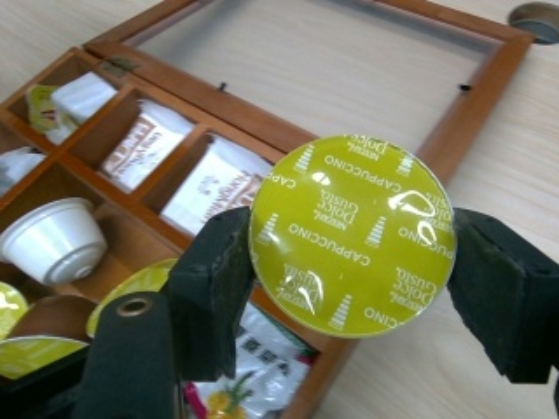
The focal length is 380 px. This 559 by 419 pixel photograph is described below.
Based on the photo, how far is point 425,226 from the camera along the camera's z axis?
0.087 meters

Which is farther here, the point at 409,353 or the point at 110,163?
the point at 110,163

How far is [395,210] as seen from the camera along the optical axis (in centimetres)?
8.8

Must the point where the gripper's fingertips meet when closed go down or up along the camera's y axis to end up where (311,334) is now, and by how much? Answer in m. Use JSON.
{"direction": "down", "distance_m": 0.045}

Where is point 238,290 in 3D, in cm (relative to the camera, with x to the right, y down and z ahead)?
(-0.9, 1.8, 8.5)

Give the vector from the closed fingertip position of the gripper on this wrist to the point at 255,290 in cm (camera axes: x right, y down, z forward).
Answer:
(-2.9, 2.9, 5.7)

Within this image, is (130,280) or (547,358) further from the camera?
(130,280)

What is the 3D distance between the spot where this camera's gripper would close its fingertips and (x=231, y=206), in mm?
102

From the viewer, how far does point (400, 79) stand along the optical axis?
275mm

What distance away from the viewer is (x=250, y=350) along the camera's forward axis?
0.544 feet

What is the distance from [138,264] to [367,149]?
18.7 cm

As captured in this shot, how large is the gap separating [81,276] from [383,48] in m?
0.264

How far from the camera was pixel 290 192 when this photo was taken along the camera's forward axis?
94 mm

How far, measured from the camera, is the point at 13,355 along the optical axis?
180mm

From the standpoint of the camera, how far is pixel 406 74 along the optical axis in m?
0.276

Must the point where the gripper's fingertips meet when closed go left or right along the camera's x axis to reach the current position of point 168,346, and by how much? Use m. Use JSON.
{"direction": "left", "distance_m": 0.036}

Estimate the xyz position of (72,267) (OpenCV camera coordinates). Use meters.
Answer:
(-0.112, 0.032, 0.218)

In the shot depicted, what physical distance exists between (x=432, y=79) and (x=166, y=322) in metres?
0.271

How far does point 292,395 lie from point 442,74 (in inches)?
9.48

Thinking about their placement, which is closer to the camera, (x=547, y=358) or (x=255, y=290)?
(x=547, y=358)

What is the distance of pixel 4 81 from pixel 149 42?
12.9cm

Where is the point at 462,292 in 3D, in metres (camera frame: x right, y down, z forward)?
(0.043, 0.020, 0.086)

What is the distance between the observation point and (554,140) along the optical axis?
0.758 feet

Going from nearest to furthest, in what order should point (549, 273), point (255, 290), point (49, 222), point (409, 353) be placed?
1. point (549, 273)
2. point (255, 290)
3. point (409, 353)
4. point (49, 222)

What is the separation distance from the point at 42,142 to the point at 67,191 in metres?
0.031

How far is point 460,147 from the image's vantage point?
196 millimetres

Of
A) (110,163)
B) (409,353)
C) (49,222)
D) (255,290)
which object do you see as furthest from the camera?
(110,163)
